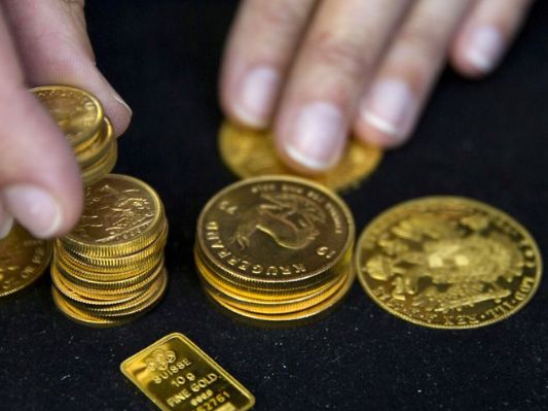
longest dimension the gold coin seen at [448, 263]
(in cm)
4.0 centimetres
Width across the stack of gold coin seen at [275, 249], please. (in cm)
3.2 centimetres
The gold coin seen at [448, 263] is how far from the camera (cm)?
30.5 centimetres
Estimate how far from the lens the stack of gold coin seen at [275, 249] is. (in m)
0.297 metres
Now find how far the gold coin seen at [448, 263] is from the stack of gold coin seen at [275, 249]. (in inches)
1.5 inches
